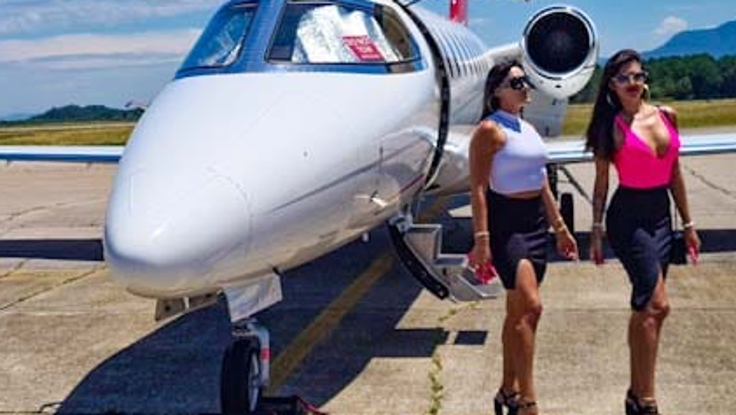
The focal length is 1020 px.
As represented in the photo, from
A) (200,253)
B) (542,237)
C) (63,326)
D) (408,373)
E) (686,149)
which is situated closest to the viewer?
(200,253)

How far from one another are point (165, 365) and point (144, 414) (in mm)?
1228

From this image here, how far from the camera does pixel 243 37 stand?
633 centimetres

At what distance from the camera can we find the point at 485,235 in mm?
5471

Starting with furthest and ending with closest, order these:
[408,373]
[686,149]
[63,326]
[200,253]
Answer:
[686,149]
[63,326]
[408,373]
[200,253]

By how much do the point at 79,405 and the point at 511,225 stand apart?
3001 millimetres

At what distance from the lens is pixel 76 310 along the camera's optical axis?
958 cm

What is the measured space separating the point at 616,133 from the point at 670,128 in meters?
0.29

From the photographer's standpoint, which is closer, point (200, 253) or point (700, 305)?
point (200, 253)

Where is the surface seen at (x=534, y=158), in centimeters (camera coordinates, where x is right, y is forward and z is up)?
(88, 549, 26)

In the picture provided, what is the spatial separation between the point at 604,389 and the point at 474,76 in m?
5.29

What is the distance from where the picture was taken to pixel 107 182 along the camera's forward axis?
2639 cm

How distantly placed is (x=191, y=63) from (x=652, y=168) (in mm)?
2839

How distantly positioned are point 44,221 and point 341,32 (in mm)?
12020

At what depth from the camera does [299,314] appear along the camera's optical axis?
357 inches

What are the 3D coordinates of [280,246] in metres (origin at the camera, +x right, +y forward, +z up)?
(-0.46, 5.30, -0.20)

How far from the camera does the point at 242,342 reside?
592cm

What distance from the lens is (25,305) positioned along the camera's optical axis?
994 centimetres

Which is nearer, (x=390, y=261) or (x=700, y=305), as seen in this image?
(x=700, y=305)

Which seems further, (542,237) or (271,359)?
(271,359)

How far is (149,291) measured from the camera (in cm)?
462

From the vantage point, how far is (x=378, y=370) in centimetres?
711

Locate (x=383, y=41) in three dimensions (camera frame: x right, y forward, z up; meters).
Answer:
(0.11, 7.06, 1.16)
